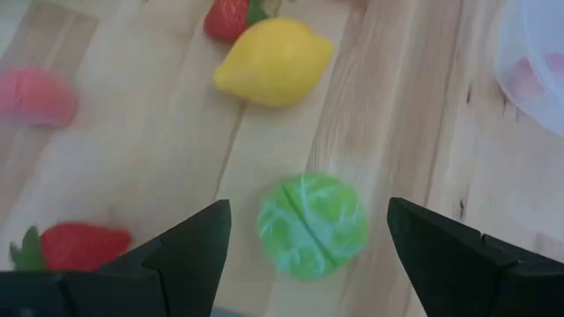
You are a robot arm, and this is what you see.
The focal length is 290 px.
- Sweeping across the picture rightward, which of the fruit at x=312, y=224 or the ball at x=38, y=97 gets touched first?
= the ball
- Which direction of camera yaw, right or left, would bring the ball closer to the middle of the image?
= left
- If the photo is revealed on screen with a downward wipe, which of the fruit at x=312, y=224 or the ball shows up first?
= the ball
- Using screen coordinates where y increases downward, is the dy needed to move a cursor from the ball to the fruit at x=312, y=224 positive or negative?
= positive
